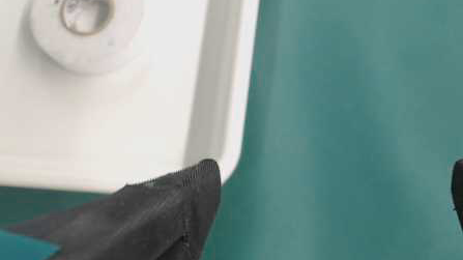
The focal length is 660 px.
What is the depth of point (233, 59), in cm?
41.0
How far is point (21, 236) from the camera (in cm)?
10.4
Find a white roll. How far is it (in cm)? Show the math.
Location: (86, 13)
Endpoints: (30, 18), (142, 18)
Apparent span = 142 - 30 = 112 px
Real span: about 7.5 cm
Depth = focal length * real span / apparent span = 660 * 7.5 / 112 = 44.2 cm
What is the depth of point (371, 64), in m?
0.45
